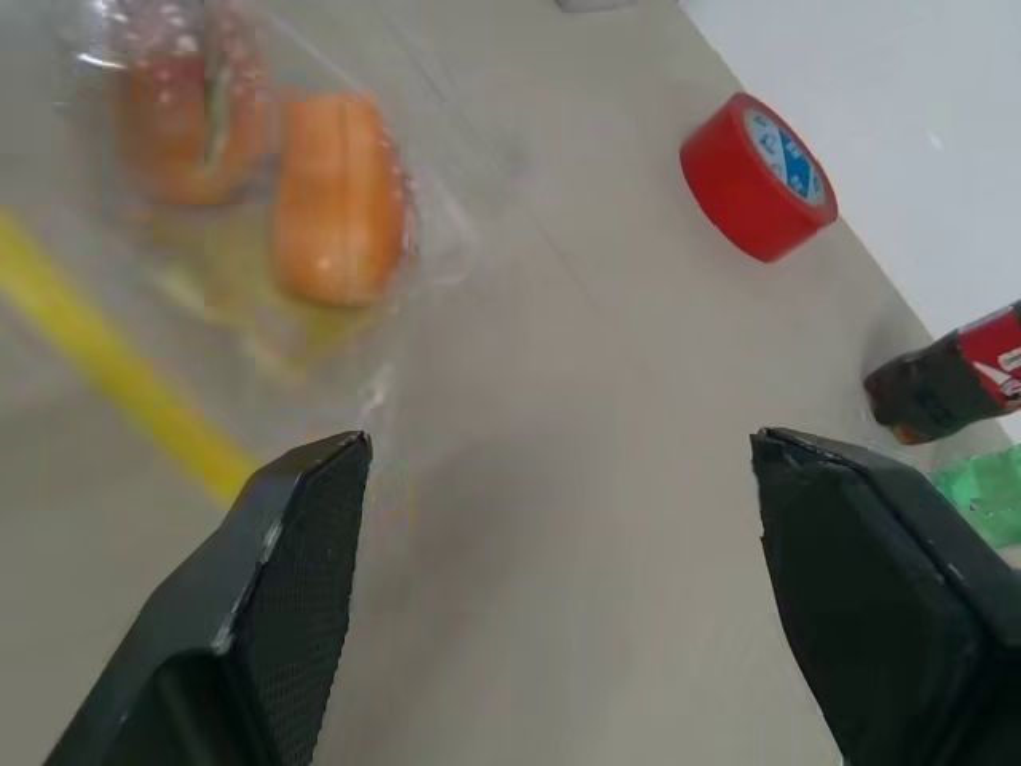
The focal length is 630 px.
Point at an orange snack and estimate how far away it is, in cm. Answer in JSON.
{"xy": [339, 216], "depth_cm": 19.8}
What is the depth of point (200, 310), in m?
0.185
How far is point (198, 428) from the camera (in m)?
0.168
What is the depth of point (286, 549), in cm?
6.7
